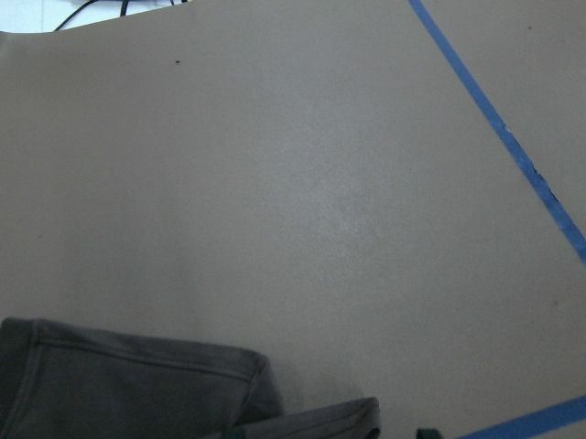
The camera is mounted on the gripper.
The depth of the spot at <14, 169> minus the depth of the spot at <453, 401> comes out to 89 mm.
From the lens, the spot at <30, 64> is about 363 mm away.
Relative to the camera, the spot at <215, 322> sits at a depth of 246 mm.
